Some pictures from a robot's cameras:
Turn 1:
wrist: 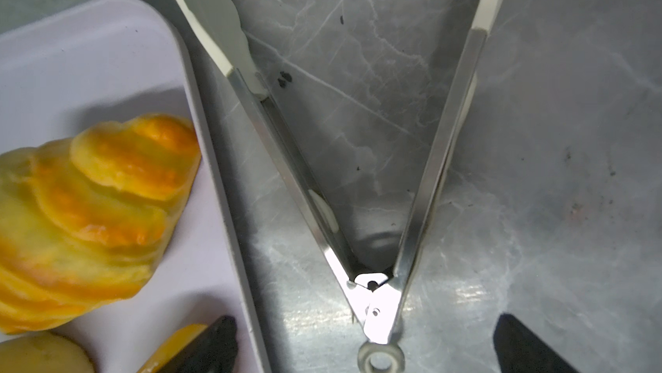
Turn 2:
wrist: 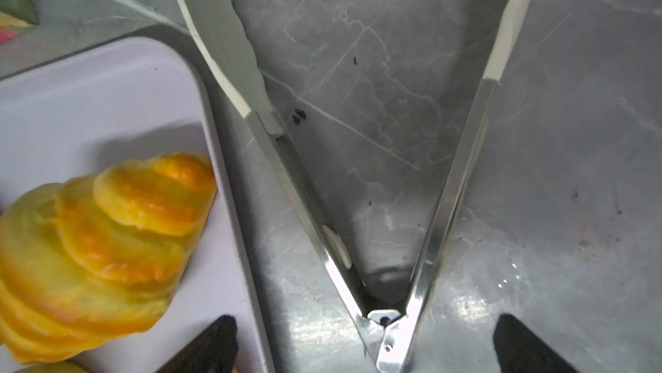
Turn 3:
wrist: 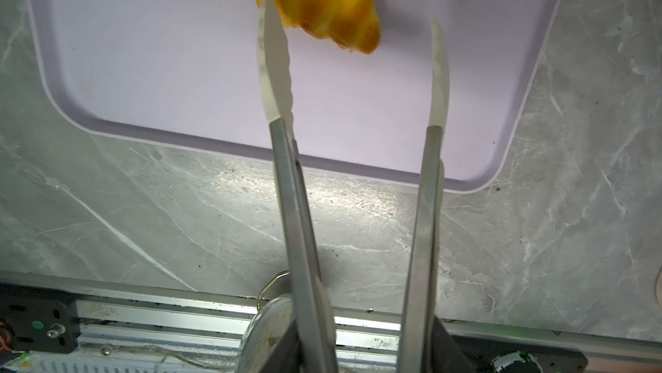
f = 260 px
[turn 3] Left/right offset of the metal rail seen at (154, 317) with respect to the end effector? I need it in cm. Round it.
left by 23 centimeters
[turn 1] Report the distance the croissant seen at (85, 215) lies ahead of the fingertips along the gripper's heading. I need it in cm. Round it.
approx. 3 centimeters
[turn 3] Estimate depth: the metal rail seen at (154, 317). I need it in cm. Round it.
approx. 29 centimeters
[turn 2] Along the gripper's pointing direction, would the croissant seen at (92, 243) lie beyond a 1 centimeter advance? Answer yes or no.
yes
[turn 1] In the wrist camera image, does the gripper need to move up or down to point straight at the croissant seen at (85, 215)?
up
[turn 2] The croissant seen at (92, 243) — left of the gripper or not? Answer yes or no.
yes
